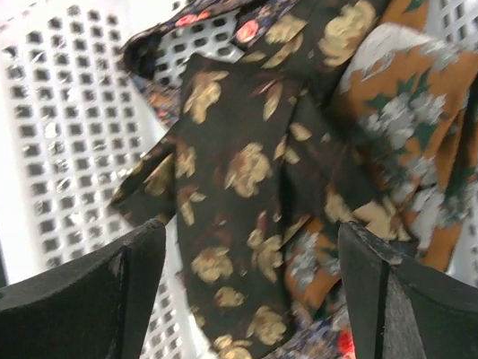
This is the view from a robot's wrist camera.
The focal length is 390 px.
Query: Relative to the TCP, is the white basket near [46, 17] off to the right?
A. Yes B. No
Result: B
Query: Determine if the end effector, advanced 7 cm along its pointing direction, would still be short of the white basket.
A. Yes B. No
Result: A
